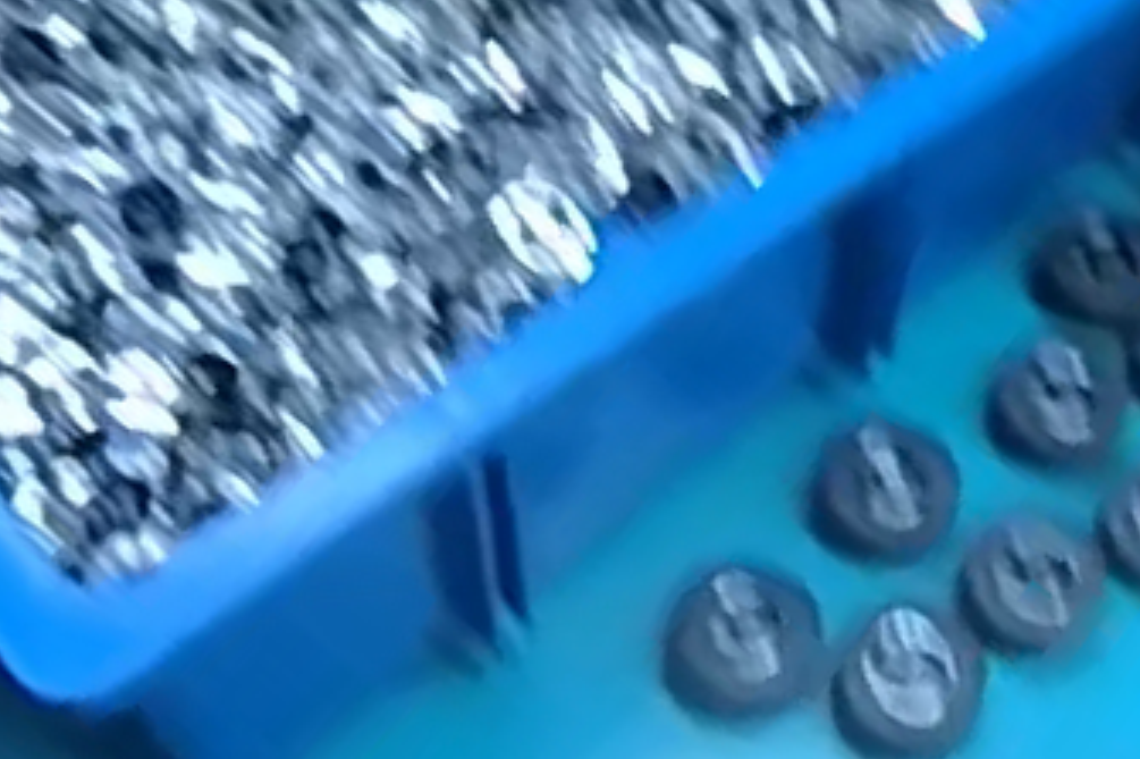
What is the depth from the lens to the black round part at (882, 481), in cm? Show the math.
Edge pixels: (805, 492), (959, 492)
Physical size across the view: about 4.0 cm
Size in pixels = 959 - 805 = 154 px
Focal length: about 1910 px
Distance from the camera = focal length * physical size / size in pixels = 1910 * 4.0 / 154 = 49.6 cm
